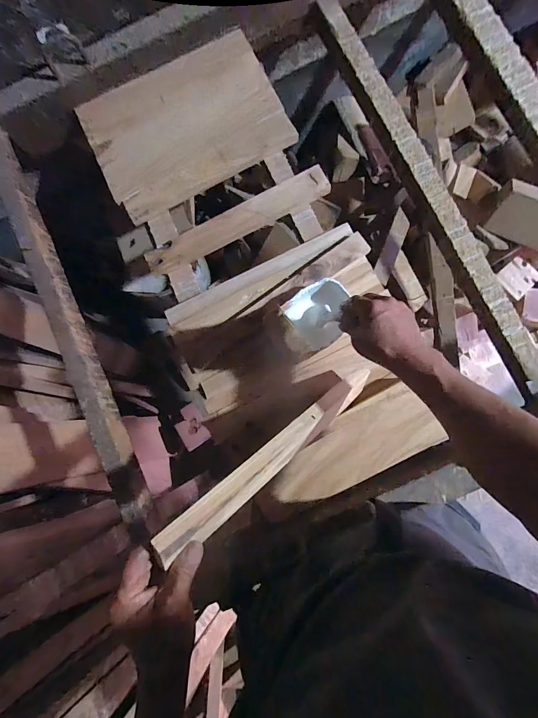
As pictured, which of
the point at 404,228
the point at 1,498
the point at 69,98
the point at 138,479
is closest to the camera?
the point at 138,479

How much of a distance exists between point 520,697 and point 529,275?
1.298 metres

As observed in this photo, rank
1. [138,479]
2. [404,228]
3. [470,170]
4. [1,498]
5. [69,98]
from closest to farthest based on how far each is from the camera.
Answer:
[138,479], [69,98], [1,498], [404,228], [470,170]

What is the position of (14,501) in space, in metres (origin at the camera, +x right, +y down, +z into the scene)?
(-0.652, 0.365, 0.863)

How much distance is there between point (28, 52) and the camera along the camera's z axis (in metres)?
0.667

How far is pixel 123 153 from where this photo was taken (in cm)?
69.7

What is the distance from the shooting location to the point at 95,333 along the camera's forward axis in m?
1.146

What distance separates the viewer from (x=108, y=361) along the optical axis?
1216 mm

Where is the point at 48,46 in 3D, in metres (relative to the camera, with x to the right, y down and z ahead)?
(-0.428, -0.606, 0.653)

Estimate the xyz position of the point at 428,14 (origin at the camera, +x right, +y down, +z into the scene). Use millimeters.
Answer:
(475, -1029, 1006)

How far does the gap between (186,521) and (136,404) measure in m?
1.050

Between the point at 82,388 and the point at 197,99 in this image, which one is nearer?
the point at 82,388

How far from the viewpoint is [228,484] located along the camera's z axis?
384 millimetres

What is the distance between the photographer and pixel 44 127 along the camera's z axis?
76.0cm

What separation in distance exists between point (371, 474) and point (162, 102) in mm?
871

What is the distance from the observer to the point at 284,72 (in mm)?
933

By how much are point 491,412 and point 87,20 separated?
3.150ft

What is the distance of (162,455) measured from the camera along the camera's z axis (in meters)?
1.311

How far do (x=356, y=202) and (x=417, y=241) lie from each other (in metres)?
0.251

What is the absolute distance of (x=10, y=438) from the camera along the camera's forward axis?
0.873 metres

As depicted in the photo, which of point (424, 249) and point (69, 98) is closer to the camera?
point (69, 98)

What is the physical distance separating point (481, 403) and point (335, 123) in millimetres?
1105

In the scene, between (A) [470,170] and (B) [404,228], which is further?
(A) [470,170]
